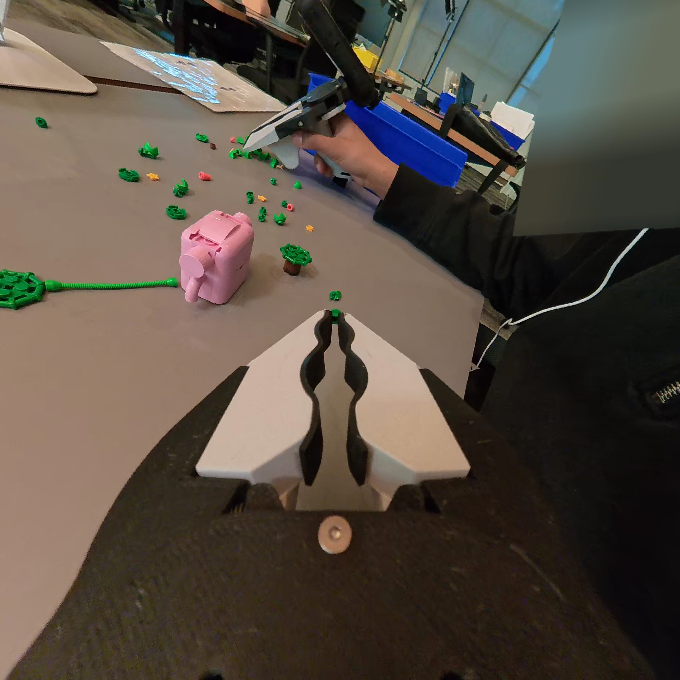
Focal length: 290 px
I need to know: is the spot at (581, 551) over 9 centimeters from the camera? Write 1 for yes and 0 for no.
1

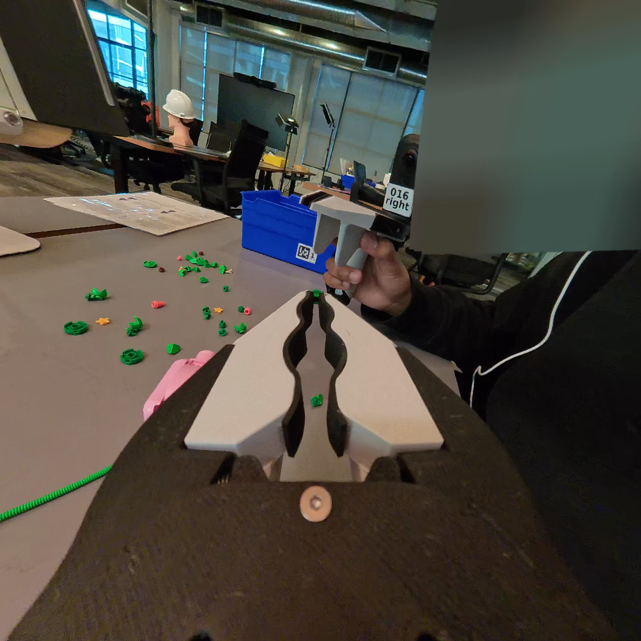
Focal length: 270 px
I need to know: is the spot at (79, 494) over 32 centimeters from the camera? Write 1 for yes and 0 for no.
0

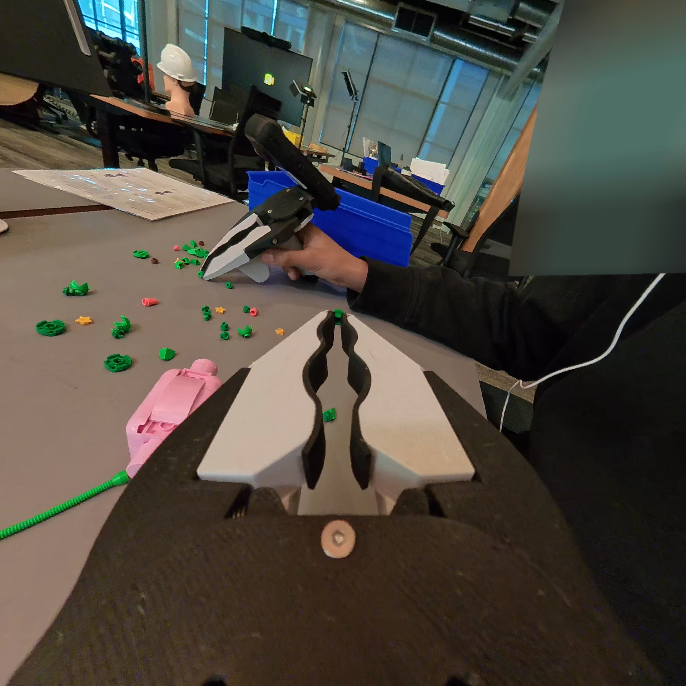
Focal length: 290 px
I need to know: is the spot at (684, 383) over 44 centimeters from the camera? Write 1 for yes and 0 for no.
0

